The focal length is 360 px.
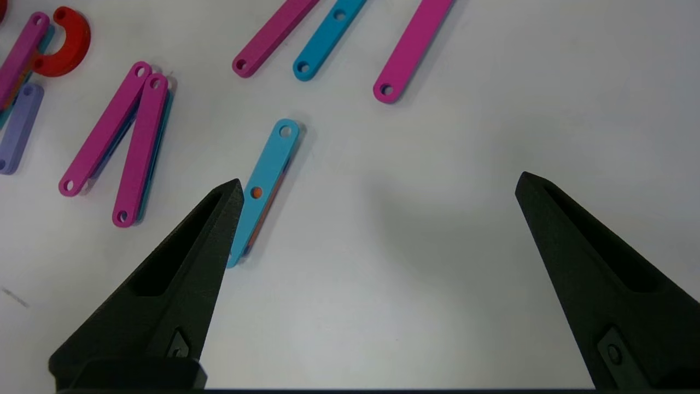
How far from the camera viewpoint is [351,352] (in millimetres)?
243

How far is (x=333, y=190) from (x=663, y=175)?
0.710 feet

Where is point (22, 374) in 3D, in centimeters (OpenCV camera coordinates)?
(-26.8, 14.0, 28.8)

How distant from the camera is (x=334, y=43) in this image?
27.6 cm

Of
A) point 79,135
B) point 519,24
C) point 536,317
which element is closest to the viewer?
point 536,317

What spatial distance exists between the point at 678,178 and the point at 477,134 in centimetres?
12.7

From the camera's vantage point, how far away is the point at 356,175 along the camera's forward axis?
0.859 ft

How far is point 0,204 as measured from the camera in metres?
0.317

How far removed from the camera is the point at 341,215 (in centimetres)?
25.9

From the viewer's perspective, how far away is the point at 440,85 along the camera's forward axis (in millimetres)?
261

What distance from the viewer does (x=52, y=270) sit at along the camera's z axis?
29.7 centimetres

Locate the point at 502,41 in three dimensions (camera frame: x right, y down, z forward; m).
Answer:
(0.109, -0.116, 0.258)

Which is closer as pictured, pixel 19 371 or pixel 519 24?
pixel 519 24

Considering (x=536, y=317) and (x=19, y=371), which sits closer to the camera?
(x=536, y=317)

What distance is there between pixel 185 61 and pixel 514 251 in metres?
0.303

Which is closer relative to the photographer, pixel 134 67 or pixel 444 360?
pixel 444 360

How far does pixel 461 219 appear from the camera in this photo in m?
0.244

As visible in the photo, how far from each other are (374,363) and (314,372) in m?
0.043

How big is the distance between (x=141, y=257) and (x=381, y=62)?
9.60 inches

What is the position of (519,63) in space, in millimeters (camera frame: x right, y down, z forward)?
(119, -99, 253)

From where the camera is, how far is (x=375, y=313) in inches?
9.59

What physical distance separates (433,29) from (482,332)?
0.212m

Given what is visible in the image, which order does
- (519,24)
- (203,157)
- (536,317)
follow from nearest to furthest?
1. (536,317)
2. (519,24)
3. (203,157)
